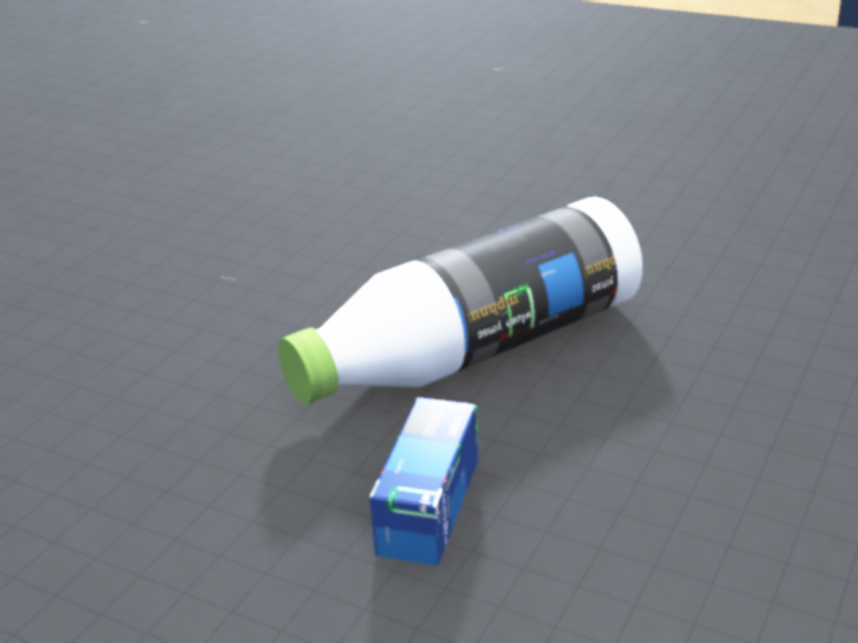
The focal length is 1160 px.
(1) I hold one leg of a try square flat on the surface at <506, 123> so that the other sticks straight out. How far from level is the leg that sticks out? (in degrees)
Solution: 90
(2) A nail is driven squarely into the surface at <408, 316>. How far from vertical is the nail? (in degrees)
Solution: 48
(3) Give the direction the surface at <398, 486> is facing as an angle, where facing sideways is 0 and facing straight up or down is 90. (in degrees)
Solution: 90
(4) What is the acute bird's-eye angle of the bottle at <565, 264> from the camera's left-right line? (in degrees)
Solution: 33
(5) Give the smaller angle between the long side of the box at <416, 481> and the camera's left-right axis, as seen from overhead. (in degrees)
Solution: 74
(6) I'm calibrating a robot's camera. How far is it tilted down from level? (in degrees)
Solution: 32
